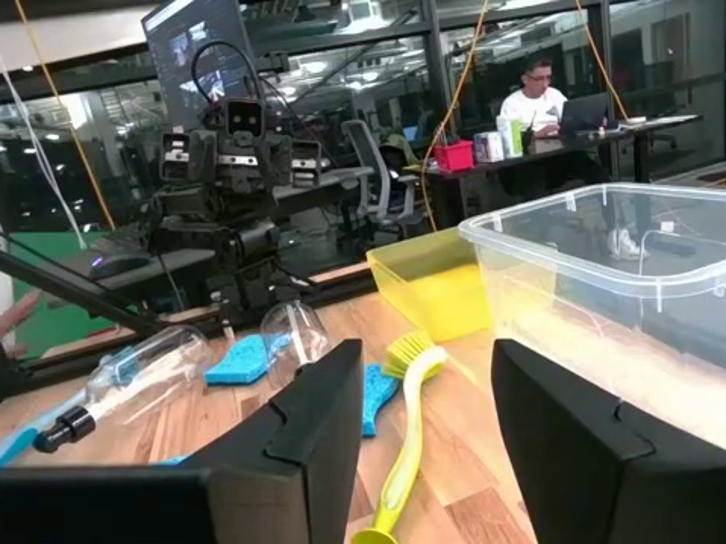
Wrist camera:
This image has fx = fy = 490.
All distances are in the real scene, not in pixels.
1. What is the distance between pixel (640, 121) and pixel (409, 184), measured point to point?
~138 cm
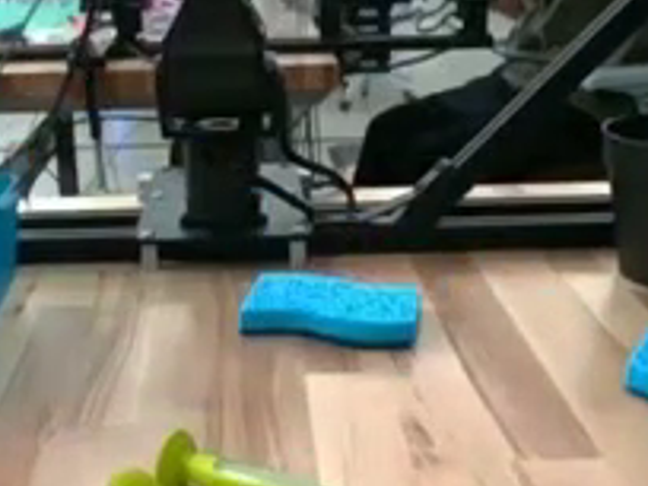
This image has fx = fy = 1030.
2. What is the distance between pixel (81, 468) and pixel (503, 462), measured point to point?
~20 cm
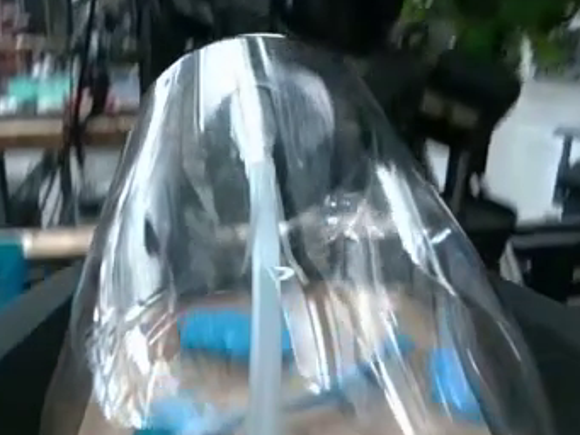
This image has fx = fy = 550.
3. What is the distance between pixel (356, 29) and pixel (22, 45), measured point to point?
~459 cm
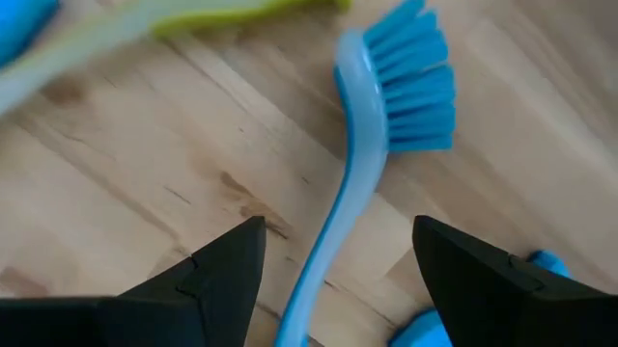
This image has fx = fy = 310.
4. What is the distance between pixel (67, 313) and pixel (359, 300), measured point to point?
~16 cm
